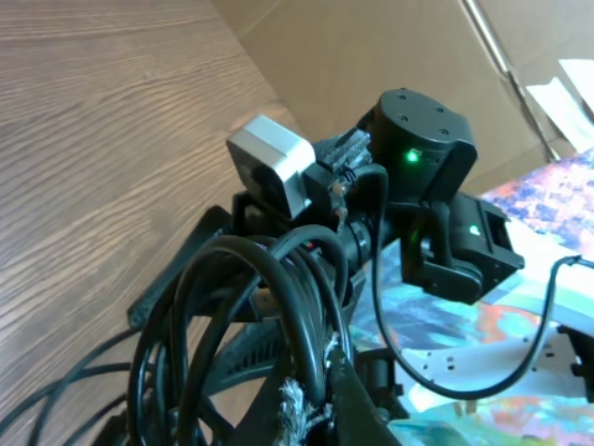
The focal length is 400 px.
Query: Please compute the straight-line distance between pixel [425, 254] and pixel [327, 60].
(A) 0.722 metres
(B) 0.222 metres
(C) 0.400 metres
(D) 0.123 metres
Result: (A)
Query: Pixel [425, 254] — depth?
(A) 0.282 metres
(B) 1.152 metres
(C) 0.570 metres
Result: (A)
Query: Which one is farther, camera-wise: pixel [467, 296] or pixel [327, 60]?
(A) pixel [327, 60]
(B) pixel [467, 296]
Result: (A)
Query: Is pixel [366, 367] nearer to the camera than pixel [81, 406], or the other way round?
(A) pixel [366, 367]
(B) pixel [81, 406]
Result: (B)
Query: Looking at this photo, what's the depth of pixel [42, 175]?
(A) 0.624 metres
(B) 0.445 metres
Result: (B)
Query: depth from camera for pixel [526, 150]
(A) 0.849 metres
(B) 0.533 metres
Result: (A)
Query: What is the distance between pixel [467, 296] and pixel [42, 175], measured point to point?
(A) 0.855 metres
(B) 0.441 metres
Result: (B)
